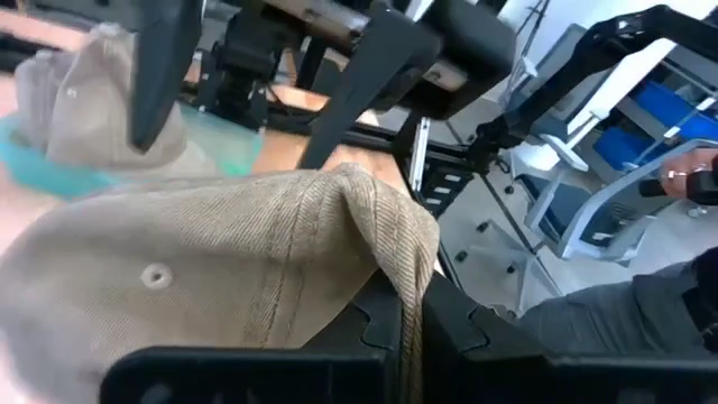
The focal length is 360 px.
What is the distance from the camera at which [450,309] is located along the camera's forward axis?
0.229 feet

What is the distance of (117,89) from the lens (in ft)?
1.32

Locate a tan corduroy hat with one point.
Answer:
[226, 282]

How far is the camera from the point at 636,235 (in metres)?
1.63

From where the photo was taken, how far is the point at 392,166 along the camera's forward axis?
80.0cm

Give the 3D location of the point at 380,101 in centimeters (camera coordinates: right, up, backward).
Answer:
(0.9, 5.2, -18.1)

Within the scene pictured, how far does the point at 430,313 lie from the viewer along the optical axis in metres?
0.07

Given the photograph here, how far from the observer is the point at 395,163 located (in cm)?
81.9

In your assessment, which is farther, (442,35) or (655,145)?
(655,145)

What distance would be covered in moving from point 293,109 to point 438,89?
1.960 ft

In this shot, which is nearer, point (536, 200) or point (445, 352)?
point (445, 352)

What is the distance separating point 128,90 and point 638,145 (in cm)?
405.2

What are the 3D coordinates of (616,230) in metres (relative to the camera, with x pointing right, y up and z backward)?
(1.181, -0.117, -1.672)

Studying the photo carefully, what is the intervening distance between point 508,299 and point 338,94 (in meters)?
2.08

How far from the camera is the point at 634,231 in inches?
64.49

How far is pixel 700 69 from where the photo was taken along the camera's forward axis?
313.1 cm

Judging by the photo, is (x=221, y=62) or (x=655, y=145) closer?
(x=221, y=62)

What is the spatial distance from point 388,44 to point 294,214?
3.31 inches
